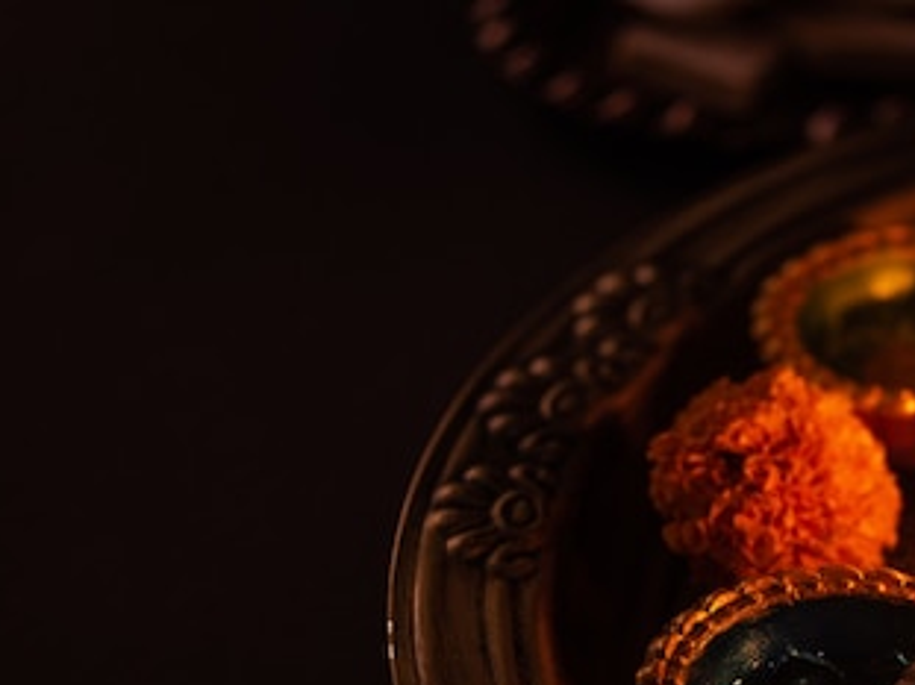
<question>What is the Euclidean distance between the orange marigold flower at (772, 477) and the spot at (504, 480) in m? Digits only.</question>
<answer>0.054</answer>
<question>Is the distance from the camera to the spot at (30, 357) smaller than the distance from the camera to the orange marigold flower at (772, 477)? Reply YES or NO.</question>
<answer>NO</answer>
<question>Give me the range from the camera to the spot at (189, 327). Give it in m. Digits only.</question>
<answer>0.737</answer>
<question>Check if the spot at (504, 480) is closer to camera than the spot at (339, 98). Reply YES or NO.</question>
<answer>YES</answer>
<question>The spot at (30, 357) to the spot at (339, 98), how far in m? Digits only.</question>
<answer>0.110</answer>
